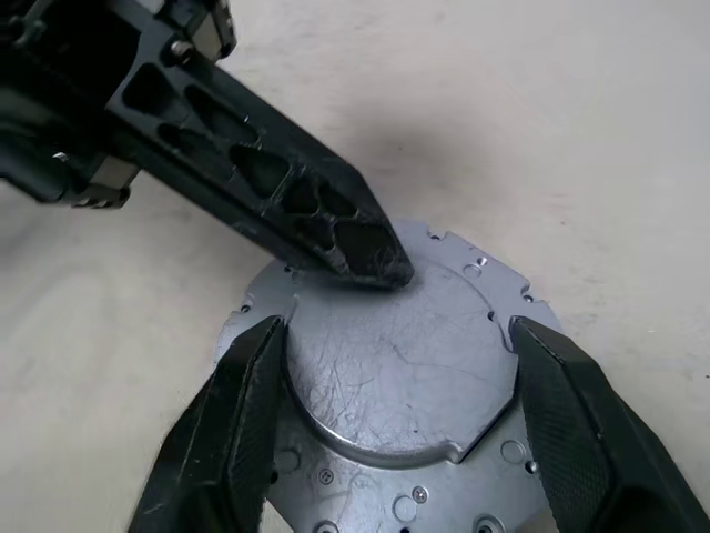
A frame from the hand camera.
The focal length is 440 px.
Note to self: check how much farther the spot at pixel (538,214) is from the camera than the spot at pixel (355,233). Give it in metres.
0.074
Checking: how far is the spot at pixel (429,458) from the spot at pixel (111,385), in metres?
0.108
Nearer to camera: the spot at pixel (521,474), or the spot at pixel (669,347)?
spot at pixel (521,474)
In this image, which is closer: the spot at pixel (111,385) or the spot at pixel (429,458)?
spot at pixel (429,458)
